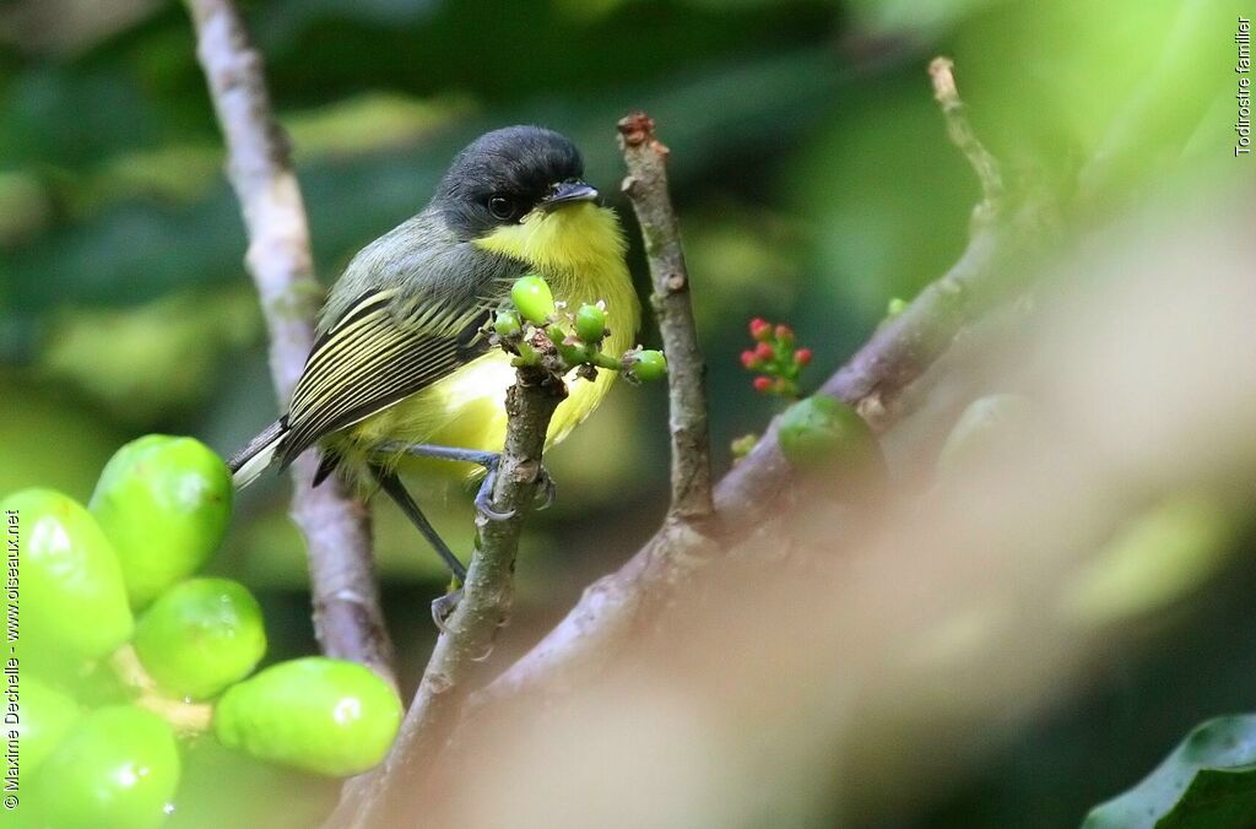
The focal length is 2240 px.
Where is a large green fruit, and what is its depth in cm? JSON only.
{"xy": [312, 716], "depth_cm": 24.2}
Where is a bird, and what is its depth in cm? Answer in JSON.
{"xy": [442, 314], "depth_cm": 33.9}
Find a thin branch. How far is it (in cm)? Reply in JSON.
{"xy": [769, 464], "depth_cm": 27.3}
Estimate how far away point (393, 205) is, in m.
0.385
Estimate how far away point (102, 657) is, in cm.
24.9
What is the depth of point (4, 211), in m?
0.415
